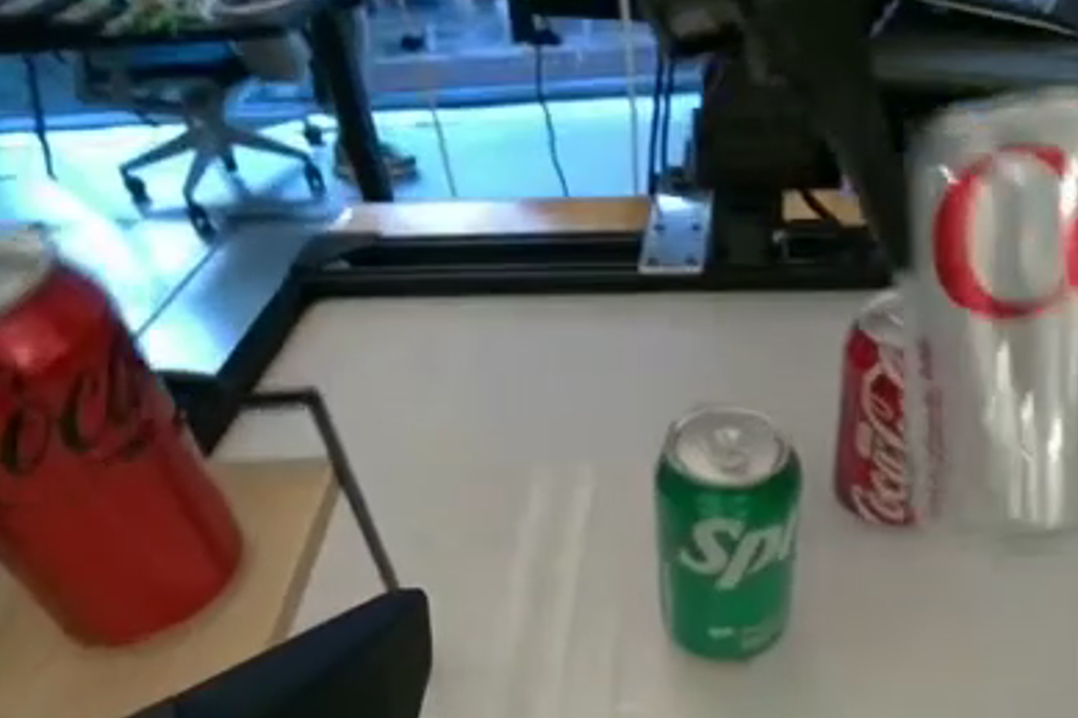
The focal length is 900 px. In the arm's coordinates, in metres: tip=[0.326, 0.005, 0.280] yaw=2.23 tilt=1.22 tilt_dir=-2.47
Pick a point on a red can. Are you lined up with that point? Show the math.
Red can: at (6, 386)
Going straight down, the gripper lands: below the picture
Error right in the picture ≈ -0.172 m
Error up in the picture ≈ 0.114 m
Picture right, in the arm's axes = (cos(yaw), sin(yaw)) = (cos(2.23), sin(2.23)) = (-0.612, 0.790)
Picture up, in the arm's axes = (-sin(yaw), cos(yaw)) = (-0.790, -0.612)
Move = error right * picture right + error up * picture up = -0.172 * (-0.612, 0.790) + 0.114 * (-0.790, -0.612) = (0.015, -0.206) m
Goal = tip + move = (0.326, 0.005) + (0.015, -0.206) = (0.341, -0.201) m
Distance to move = sqrt(0.015^2 + (-0.206)^2) = 0.207 m
Lined up (within 0.02 m)? 0.207 >= 0.02, so no
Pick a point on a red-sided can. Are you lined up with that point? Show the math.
Red-sided can: at (874, 469)
Going straight down, the gripper lands: below the picture
Error right in the picture ≈ 0.100 m
Error up in the picture ≈ 0.296 m
Picture right, in the arm's axes = (cos(yaw), sin(yaw)) = (cos(2.23), sin(2.23)) = (-0.612, 0.790)
Picture up, in the arm's axes = (-sin(yaw), cos(yaw)) = (-0.790, -0.612)
Move = error right * picture right + error up * picture up = 0.100 * (-0.612, 0.790) + 0.296 * (-0.790, -0.612) = (-0.295, -0.102) m
Goal = tip + move = (0.326, 0.005) + (-0.295, -0.102) = (0.031, -0.097) m
Distance to move = sqrt((-0.295)^2 + (-0.102)^2) = 0.312 m
Lined up (within 0.02 m)? 0.312 >= 0.02, so no
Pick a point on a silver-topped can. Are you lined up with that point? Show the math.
Silver-topped can: at (1029, 214)
Going straight down, the gripper lands: below the picture
Error right in the picture ≈ 0.087 m
Error up in the picture ≈ 0.145 m
Picture right, in the arm's axes = (cos(yaw), sin(yaw)) = (cos(2.23), sin(2.23)) = (-0.612, 0.790)
Picture up, in the arm's axes = (-sin(yaw), cos(yaw)) = (-0.790, -0.612)
Move = error right * picture right + error up * picture up = 0.087 * (-0.612, 0.790) + 0.145 * (-0.790, -0.612) = (-0.168, -0.020) m
Goal = tip + move = (0.326, 0.005) + (-0.168, -0.020) = (0.158, -0.015) m
Distance to move = sqrt((-0.168)^2 + (-0.020)^2) = 0.169 m
Lined up (within 0.02 m)? 0.169 >= 0.02, so no
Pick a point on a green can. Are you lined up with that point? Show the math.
Green can: at (727, 469)
Going straight down, the gripper lands: below the picture
Error right in the picture ≈ 0.016 m
Error up in the picture ≈ 0.217 m
Picture right, in the arm's axes = (cos(yaw), sin(yaw)) = (cos(2.23), sin(2.23)) = (-0.612, 0.790)
Picture up, in the arm's axes = (-sin(yaw), cos(yaw)) = (-0.790, -0.612)
Move = error right * picture right + error up * picture up = 0.016 * (-0.612, 0.790) + 0.217 * (-0.790, -0.612) = (-0.181, -0.120) m
Goal = tip + move = (0.326, 0.005) + (-0.181, -0.120) = (0.145, -0.115) m
Distance to move = sqrt((-0.181)^2 + (-0.120)^2) = 0.217 m
Lined up (within 0.02 m)? 0.217 >= 0.02, so no
